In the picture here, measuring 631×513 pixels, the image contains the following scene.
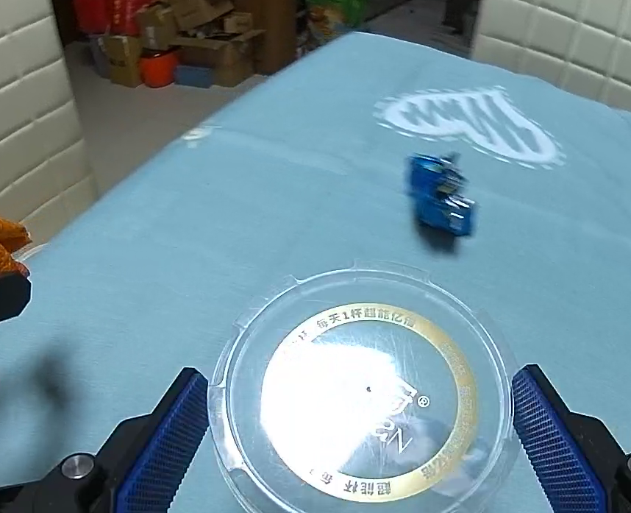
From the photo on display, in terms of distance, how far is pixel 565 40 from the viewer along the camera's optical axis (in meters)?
0.510

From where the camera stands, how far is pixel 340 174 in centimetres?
31.4

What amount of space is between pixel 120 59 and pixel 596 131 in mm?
2416

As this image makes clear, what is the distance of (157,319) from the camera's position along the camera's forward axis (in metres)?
0.225

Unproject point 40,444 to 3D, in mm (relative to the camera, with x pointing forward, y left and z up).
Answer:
(171, 131, -86)

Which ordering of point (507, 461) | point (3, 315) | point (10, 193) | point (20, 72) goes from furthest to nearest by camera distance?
1. point (10, 193)
2. point (20, 72)
3. point (3, 315)
4. point (507, 461)

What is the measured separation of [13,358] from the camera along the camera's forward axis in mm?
203

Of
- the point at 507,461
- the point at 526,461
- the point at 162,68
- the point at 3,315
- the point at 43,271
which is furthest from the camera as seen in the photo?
the point at 162,68

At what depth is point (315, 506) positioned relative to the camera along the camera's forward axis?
10.0cm

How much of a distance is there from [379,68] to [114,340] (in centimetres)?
38.7

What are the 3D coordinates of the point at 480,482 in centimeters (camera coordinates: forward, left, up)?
(10.1, -4.1, -5.8)

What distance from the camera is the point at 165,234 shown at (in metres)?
0.271

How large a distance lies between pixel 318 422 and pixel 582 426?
0.065m

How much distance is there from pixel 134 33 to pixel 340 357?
248.2 centimetres

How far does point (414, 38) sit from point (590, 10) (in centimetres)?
258.2

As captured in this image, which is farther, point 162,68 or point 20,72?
point 162,68

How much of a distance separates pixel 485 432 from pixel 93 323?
0.201 metres

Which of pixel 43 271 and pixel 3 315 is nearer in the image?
pixel 3 315

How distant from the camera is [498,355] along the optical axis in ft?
0.399

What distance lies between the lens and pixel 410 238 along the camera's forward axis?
268 mm

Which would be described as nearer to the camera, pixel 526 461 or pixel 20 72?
pixel 526 461

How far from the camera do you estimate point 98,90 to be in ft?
7.330

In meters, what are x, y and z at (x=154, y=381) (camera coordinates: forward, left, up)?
(0.199, 0.077, -0.058)
